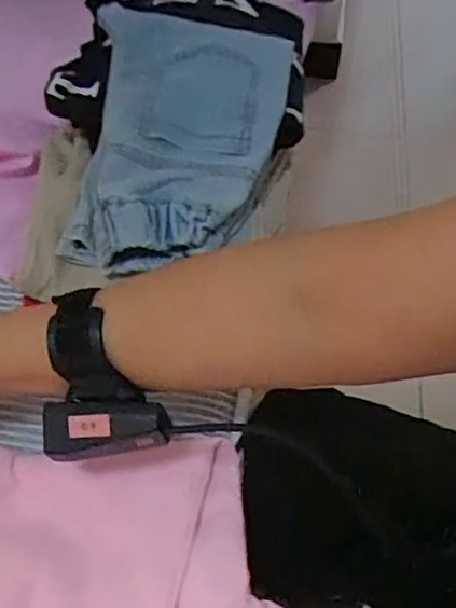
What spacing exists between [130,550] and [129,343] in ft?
0.449

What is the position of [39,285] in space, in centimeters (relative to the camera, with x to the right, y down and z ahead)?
(-14.6, -1.4, 52.0)

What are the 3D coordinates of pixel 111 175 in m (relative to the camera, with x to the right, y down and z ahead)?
(-0.087, -0.096, 0.510)

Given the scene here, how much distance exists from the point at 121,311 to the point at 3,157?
1.061 feet

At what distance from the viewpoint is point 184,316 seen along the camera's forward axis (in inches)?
13.89

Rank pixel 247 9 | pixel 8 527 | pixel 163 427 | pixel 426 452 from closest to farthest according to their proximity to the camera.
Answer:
pixel 163 427 < pixel 8 527 < pixel 426 452 < pixel 247 9

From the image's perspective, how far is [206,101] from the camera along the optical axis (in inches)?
21.80

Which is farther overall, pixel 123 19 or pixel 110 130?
pixel 123 19

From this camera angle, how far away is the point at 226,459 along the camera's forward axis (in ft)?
1.487

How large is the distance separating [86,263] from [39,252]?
0.128 ft

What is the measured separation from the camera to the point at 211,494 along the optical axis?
0.438 metres

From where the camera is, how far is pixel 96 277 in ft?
1.710

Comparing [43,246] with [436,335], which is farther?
[43,246]

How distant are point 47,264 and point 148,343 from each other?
0.638 ft

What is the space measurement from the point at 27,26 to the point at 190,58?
1.261 feet

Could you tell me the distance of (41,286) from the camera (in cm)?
52.0

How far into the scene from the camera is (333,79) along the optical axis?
5.583ft

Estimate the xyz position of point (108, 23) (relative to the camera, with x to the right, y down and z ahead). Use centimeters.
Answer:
(-10.2, -23.8, 59.2)

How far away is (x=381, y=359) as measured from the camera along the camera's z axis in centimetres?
33.1

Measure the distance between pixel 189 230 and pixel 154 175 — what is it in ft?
0.183

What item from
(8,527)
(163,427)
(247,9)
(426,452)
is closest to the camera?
(163,427)

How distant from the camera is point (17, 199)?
607 mm

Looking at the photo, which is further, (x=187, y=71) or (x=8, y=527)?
(x=187, y=71)
